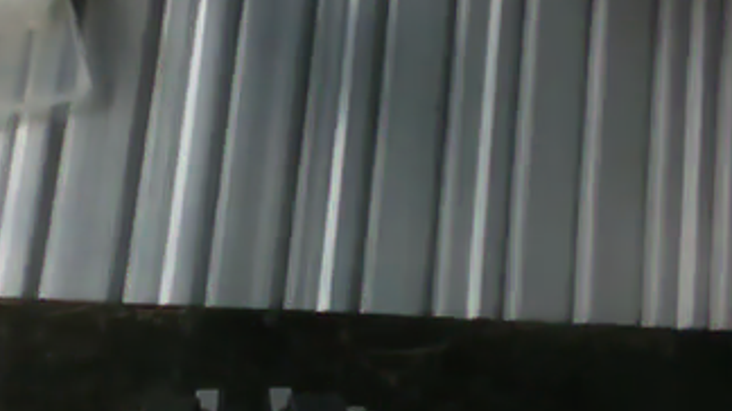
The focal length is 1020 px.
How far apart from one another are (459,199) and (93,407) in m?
0.212

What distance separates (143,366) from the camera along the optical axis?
0.483m

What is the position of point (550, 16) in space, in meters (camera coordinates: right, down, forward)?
(0.100, -0.103, 0.566)

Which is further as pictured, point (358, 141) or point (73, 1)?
point (358, 141)

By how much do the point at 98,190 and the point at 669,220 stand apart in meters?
0.307

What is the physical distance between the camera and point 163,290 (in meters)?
0.490

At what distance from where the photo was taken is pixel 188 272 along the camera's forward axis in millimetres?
495

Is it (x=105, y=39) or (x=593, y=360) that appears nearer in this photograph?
(x=105, y=39)

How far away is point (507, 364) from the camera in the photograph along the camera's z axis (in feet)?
1.771

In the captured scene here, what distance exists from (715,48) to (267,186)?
270 millimetres

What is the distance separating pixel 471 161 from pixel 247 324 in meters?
0.146

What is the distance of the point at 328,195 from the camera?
20.47 inches

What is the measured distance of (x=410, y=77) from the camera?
539mm

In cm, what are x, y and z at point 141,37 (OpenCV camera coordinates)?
(-11.2, -8.4, 49.8)

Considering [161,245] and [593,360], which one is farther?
[593,360]

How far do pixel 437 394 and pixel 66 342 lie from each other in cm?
18.5

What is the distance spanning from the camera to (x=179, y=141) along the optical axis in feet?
1.639

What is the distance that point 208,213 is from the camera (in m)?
0.500

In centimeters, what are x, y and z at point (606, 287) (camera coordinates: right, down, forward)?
(12.6, 4.3, 56.2)

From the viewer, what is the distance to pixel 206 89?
19.88 inches

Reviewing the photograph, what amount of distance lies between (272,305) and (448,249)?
9.8 cm
